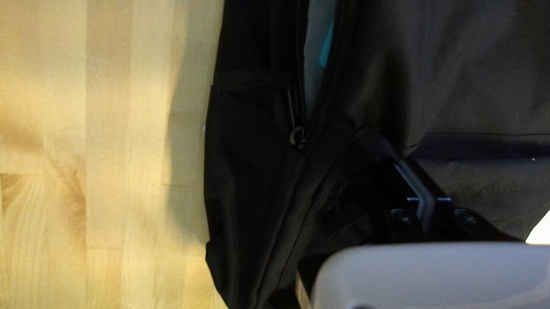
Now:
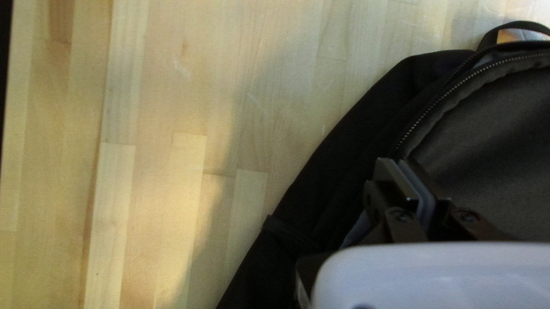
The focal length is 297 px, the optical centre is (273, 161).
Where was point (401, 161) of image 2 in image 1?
on the gripper
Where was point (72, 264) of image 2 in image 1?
out of view
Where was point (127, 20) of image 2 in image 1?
out of view
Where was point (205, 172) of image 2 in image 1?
out of view
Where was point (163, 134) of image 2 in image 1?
out of view
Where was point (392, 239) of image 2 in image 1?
on the gripper
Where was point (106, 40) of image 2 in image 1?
out of view
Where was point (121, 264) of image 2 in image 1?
out of view
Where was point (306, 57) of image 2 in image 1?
out of view
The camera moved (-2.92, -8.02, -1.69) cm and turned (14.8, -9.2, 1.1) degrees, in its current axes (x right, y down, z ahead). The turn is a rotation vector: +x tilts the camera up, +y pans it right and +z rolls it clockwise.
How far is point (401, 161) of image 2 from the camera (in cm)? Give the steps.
Match in image 1: it moves with the camera, so can't triangulate
Estimated depth ~ 14.7 cm
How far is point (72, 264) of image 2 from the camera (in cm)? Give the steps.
Match in image 1: out of view, so can't triangulate
Estimated depth ~ 25.6 cm
